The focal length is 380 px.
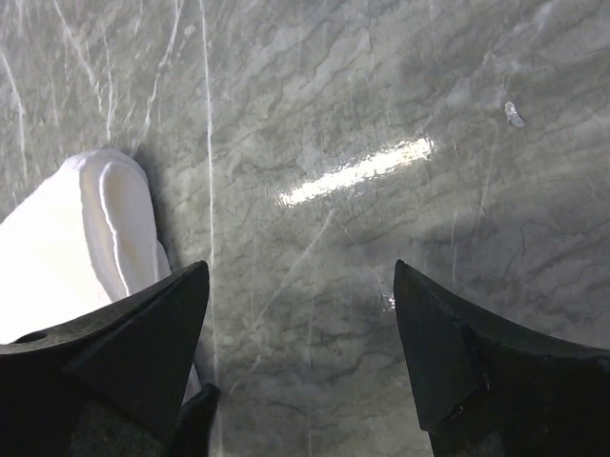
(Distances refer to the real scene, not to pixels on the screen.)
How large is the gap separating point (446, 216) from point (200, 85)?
0.15 m

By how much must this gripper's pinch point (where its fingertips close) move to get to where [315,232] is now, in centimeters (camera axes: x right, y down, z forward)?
(0.7, -1.5, 3.9)

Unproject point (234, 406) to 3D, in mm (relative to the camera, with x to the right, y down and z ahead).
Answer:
(-51, 119, 247)

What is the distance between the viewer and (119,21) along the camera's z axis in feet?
0.80

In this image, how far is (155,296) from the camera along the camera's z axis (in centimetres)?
10.5

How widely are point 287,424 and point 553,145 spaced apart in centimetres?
20.0

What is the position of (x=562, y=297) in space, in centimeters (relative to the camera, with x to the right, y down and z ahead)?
(9.1, 2.6, 13.4)

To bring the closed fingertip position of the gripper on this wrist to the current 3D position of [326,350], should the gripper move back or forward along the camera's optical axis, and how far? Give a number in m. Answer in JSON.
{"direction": "forward", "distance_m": 0.048}

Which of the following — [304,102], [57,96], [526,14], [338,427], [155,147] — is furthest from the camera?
[57,96]

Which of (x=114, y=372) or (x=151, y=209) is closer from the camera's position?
(x=114, y=372)

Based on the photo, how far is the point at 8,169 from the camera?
0.38 m

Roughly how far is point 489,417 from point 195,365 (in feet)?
0.77

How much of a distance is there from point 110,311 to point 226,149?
13.4 centimetres

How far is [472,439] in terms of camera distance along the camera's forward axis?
0.08 metres

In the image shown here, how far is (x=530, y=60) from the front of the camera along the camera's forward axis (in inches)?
5.00

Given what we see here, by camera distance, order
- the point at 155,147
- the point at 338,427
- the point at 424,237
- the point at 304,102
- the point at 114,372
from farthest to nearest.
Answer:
1. the point at 155,147
2. the point at 338,427
3. the point at 304,102
4. the point at 424,237
5. the point at 114,372

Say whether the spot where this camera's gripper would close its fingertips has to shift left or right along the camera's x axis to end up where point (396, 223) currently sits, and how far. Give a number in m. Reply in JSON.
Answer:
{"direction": "right", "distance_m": 0.042}

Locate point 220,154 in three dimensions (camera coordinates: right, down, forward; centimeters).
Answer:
(-5.2, -4.1, 21.4)

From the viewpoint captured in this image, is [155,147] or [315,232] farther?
[155,147]

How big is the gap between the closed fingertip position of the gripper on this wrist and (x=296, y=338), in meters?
0.07

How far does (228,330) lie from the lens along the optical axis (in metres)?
0.24

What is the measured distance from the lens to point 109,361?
0.08m

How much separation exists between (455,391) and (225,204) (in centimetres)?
16.6

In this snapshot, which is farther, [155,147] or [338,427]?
[155,147]

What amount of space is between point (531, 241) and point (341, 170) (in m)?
0.08

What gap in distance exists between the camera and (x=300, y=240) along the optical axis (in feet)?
0.64

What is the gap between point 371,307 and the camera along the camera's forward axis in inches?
7.00
